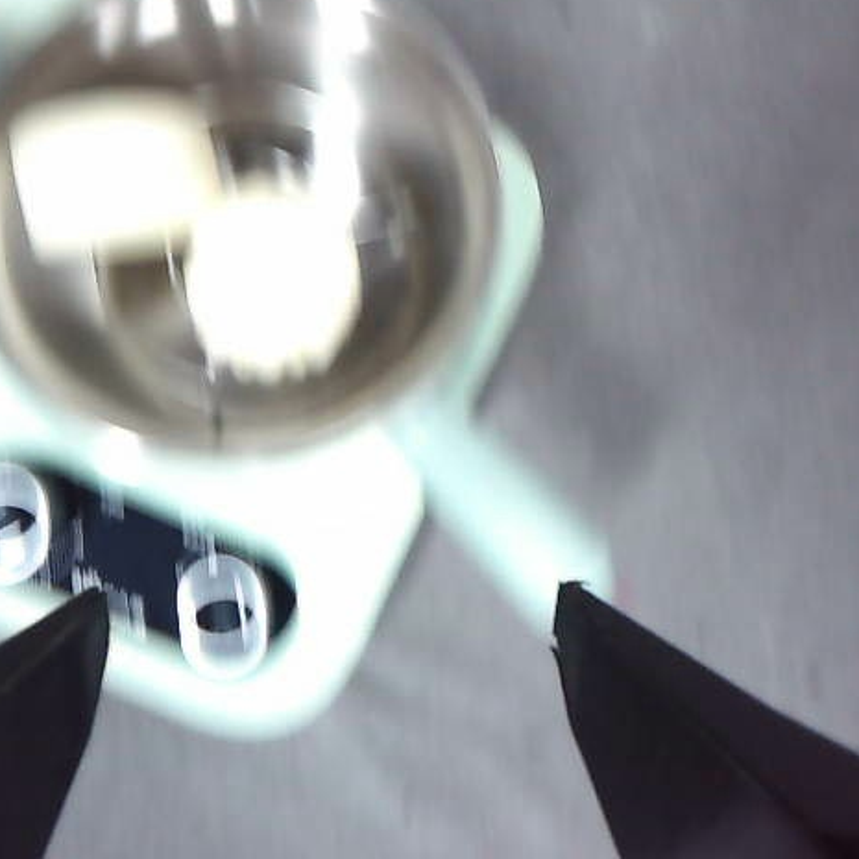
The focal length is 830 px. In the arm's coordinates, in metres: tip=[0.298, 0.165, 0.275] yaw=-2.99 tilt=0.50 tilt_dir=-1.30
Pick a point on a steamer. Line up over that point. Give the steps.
Steamer: pixel (466, 176)
Spot straight below the gripper: (361, 554)
Offset right in the picture ≈ 0.031 m
Offset up in the picture ≈ 0.112 m
Picture right, in the arm's axes = (cos(yaw), sin(yaw)) = (cos(-2.99), sin(-2.99)) = (-0.989, -0.151)
Picture up, in the arm's axes = (-sin(yaw), cos(yaw)) = (0.151, -0.989)
Move = offset right × picture right + offset up × picture up = 0.031 × (-0.989, -0.151) + 0.112 × (0.151, -0.989) = (-0.014, -0.115) m
Target = tip + move = (0.298, 0.165) + (-0.014, -0.115) = (0.284, 0.050) m
Distance to move = √((-0.014)² + (-0.115)²) = 0.116 m
Lined up before the move (within 0.02 m)? 0.116 ≥ 0.02, so no
